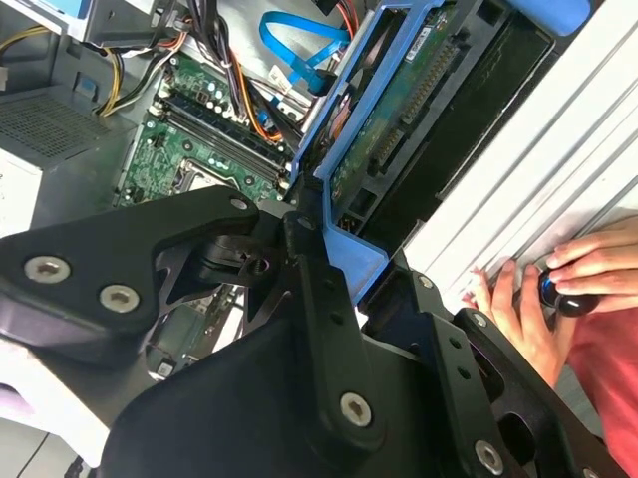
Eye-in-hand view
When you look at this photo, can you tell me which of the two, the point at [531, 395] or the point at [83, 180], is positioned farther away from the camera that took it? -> the point at [83, 180]
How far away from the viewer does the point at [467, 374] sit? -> 8.6 centimetres
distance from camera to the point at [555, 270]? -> 44.7 centimetres
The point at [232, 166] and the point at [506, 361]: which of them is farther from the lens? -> the point at [232, 166]
